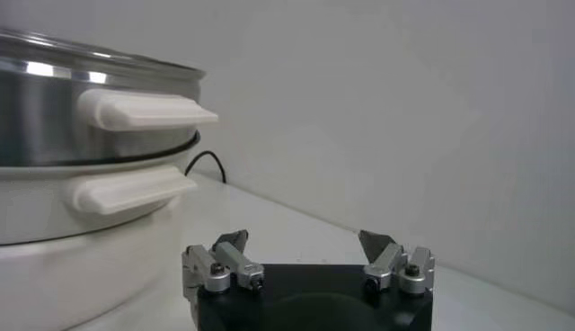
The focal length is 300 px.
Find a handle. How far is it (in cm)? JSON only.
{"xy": [117, 111], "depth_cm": 17.5}
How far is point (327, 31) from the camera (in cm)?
49.2
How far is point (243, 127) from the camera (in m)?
0.584
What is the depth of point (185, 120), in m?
0.213
